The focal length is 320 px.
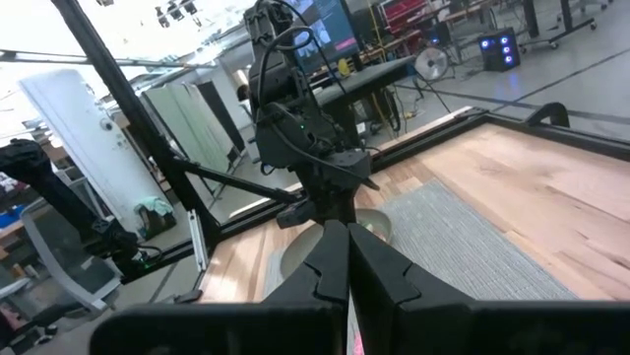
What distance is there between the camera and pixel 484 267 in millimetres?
376

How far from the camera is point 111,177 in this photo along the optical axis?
3.53 m

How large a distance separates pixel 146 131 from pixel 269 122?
0.45 m

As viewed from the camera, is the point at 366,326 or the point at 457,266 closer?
the point at 366,326

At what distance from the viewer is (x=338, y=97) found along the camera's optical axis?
4.200 feet

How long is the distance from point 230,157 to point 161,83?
151.4cm

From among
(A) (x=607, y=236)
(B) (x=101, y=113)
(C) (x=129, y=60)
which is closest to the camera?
(A) (x=607, y=236)

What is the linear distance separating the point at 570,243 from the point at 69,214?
937mm

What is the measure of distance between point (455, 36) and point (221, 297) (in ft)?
16.65

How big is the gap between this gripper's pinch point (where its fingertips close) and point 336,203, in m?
0.34

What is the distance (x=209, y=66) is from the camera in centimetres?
487.8

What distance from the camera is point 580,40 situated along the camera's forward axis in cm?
364.8

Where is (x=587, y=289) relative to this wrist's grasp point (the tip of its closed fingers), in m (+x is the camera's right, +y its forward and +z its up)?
(0.249, 0.193, -0.087)

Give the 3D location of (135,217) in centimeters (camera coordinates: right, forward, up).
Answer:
(-207.0, 363.3, -43.3)

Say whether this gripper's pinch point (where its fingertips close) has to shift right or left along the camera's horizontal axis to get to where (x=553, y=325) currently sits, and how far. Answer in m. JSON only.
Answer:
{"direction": "right", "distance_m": 0.016}

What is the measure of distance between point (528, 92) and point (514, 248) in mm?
3319

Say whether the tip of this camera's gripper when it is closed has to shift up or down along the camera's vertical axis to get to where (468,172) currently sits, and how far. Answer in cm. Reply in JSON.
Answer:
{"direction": "up", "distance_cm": 3.2}

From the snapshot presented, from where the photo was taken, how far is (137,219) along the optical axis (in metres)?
3.64

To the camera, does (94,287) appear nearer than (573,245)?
No

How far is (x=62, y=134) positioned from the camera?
10.804ft

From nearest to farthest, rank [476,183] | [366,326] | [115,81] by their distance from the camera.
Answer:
[366,326] < [476,183] < [115,81]

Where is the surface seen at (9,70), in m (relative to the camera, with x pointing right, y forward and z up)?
(-3.215, 3.320, 1.141)

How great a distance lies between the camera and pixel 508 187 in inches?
19.41

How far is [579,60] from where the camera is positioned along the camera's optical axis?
3.14 meters

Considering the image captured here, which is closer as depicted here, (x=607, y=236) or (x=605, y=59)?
(x=607, y=236)

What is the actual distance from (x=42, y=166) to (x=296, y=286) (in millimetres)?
863

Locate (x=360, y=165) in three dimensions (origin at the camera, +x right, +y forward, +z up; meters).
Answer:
(0.061, 0.433, 0.019)
